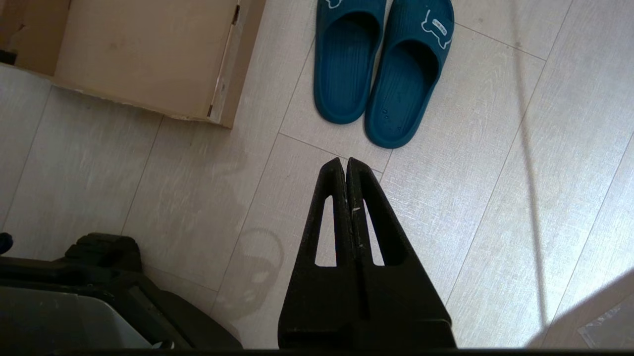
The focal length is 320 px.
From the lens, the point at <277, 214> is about 61.0 centimetres away.
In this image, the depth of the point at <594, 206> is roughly 63.2 centimetres.
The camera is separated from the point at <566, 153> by 62.4 centimetres.
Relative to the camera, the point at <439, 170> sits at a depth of 62.3 centimetres.
